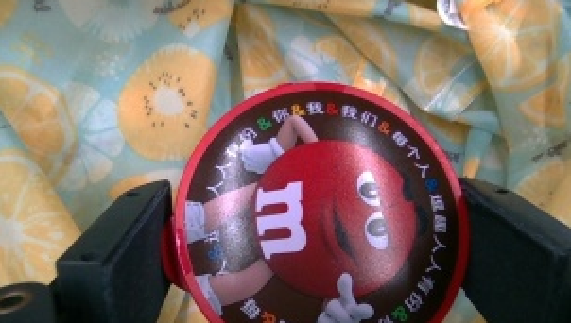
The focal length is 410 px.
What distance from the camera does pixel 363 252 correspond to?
3.35 inches

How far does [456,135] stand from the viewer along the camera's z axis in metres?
0.20

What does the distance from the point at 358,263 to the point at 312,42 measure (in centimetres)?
12.7

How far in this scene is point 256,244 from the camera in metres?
0.08

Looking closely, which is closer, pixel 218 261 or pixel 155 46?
pixel 218 261

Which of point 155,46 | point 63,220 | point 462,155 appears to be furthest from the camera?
point 462,155

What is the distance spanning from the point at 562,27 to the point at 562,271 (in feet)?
0.42

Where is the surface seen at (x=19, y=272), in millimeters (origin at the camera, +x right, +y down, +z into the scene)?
(-79, 33, 119)

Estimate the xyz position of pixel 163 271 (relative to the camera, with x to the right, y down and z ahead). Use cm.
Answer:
(-2.6, 2.4, 8.8)

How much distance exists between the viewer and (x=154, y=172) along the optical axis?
15.9 cm

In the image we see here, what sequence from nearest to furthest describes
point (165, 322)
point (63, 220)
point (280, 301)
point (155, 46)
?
point (280, 301) → point (63, 220) → point (165, 322) → point (155, 46)

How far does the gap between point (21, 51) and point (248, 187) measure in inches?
4.85

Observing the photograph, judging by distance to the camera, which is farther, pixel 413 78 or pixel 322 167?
pixel 413 78

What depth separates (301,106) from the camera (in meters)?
0.09

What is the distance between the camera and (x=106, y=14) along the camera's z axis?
0.17m

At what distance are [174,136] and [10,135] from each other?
54 mm

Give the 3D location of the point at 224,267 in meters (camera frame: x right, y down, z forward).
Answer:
(-0.013, 0.022, 0.083)

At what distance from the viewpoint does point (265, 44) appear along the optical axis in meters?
0.18

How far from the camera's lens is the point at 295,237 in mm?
84

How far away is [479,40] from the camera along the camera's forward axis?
16.7 cm

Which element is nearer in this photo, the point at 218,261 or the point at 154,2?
the point at 218,261

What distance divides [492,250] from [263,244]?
46 millimetres

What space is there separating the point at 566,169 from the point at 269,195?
0.12 m
